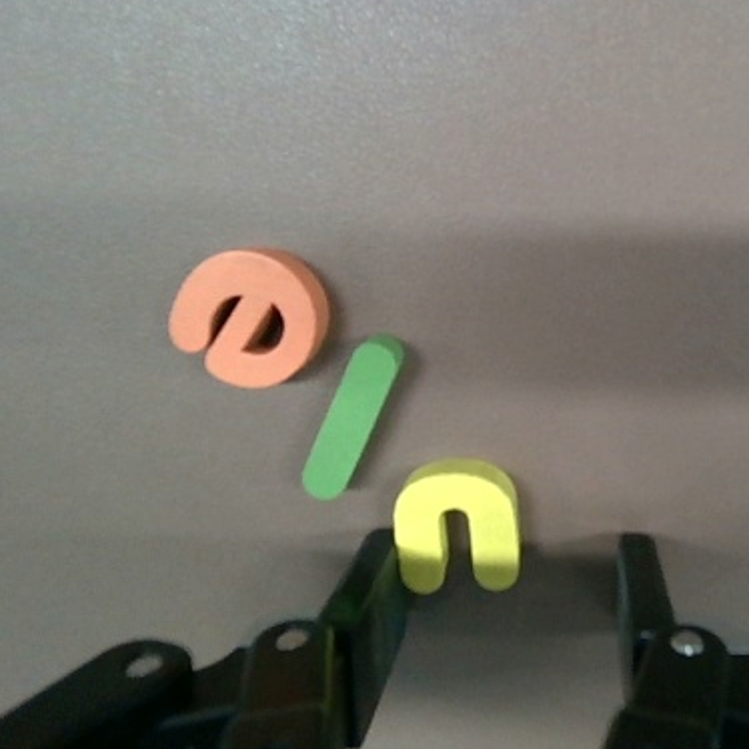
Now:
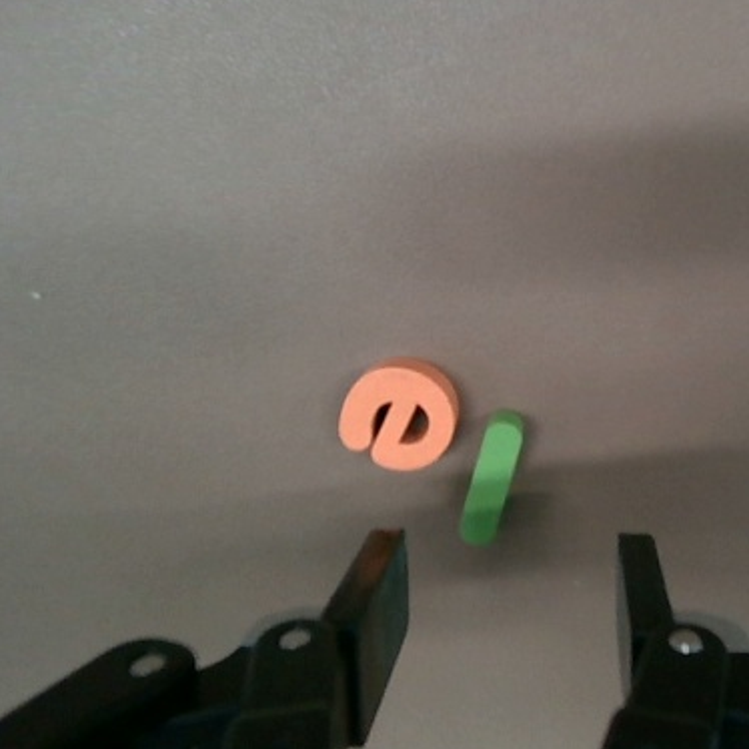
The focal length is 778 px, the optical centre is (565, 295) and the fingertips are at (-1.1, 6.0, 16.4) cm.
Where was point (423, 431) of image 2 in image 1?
[275, 340]
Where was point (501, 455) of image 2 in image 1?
[368, 386]
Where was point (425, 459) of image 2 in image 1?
[272, 377]
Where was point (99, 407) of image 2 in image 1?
out of view
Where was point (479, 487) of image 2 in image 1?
[335, 424]
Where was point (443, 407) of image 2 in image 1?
[306, 314]
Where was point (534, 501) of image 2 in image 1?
[401, 454]
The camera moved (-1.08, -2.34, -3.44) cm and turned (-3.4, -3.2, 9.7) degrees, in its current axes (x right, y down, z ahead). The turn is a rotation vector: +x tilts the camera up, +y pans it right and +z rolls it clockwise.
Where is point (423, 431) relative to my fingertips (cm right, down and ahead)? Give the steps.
Same point in image 1: (275, 340)
Lens distortion: small
Without the rotation = (275, 340) rotated by (3.4, 3.2, -9.7) degrees = (332, 337)
Shift in y = 337 - 431 = -94 px
Pixels from centre = 337 - 295 = 42 px
Depth = (focal length * move down - pixels from centre * move ahead) / shift = (778 * (-2.34) - 42 * (-3.44)) / (-94) = (-1820.52 - (-144.48)) / (-94) = -1676.04 / (-94) = 17.8 cm
Right of the camera = (x - centre x) * depth / focal length = (423 - 565) * 17.8 / 778 = -3.2 cm
Down from the camera = (y - centre y) * depth / focal length = (431 - 295) * 17.8 / 778 = 3.1 cm
From the fingertips = (right, down, depth) - fingertips = (-3.2, 3.1, 17.8) - (-1.1, 6.0, 16.4) = (-2.1, -2.9, 1.4) cm
If I closed now, would that point be between the fingertips? no
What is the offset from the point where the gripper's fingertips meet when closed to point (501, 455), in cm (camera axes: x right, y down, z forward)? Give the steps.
Same point in image 1: (368, 386)
Lens distortion: small
Without the rotation = (368, 386) rotated by (3.4, 3.2, -9.7) degrees = (428, 366)
Shift in y = 366 - 455 = -89 px
Pixels from centre = 366 - 295 = 71 px
Depth = (focal length * move down - pixels from centre * move ahead) / shift = (778 * (-2.34) - 71 * (-3.44)) / (-89) = (-1820.52 - (-244.24)) / (-89) = -1576.28 / (-89) = 17.7 cm
Right of the camera = (x - centre x) * depth / focal length = (501 - 565) * 17.7 / 778 = -1.5 cm
Down from the camera = (y - centre y) * depth / focal length = (455 - 295) * 17.7 / 778 = 3.6 cm
From the fingertips = (right, down, depth) - fingertips = (-1.5, 3.6, 17.7) - (-1.1, 6.0, 16.4) = (-0.4, -2.4, 1.3) cm
If I closed now, would that point be between the fingertips? no
